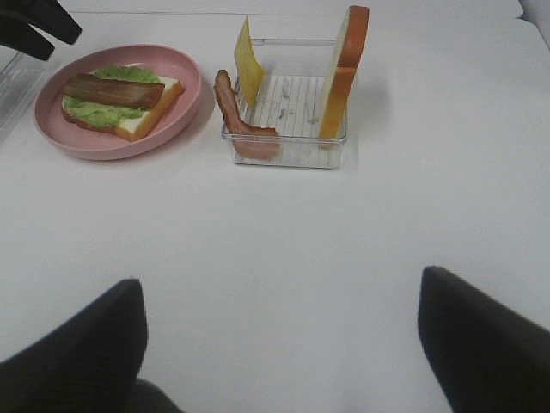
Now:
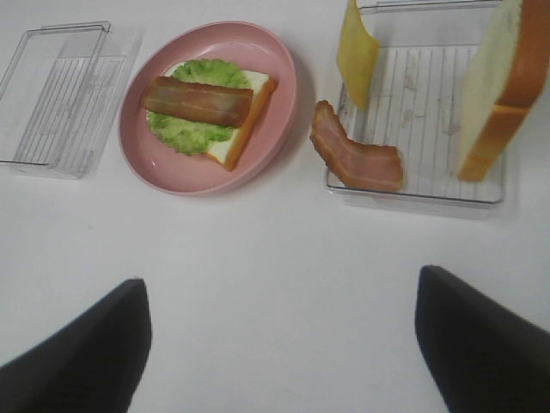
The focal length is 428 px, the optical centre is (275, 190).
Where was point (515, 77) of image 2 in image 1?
[346, 46]
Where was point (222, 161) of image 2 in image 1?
[132, 132]
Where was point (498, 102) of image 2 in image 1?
[338, 64]
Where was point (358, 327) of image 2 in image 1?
[244, 244]
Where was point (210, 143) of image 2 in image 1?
[122, 119]
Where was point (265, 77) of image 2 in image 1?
[175, 80]
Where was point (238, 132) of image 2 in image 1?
[149, 113]
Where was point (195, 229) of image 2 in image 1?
[100, 187]
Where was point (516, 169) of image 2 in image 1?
[356, 143]
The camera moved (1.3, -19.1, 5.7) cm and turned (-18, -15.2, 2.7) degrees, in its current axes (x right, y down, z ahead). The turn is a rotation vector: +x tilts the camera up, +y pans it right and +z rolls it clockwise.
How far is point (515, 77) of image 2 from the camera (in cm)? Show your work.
In image 1: (346, 46)
Lens distortion: small
Without the rotation = (346, 46) rotated by (18, 15.2, -2.7) degrees = (486, -160)
Shift in y = -160 - 77 = -237 px
Pixels from centre = -160 - 190 = -350 px
Depth = (focal length * move down - pixels from centre * move ahead) / shift = (428 * (-19.1) - (-350) * 5.7) / (-237) = (-8174.8 - (-1995)) / (-237) = -6179.8 / (-237) = 26.1 cm
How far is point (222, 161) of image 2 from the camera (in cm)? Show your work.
In image 1: (132, 132)
Lens distortion: small
Without the rotation = (132, 132) rotated by (18, 15.2, -2.7) degrees = (238, -5)
Shift in y = -5 - 161 = -166 px
Pixels from centre = -5 - 190 = -195 px
Depth = (focal length * move down - pixels from centre * move ahead) / shift = (428 * (-19.1) - (-195) * 5.7) / (-166) = (-8174.8 - (-1111.5)) / (-166) = -7063.3 / (-166) = 42.6 cm
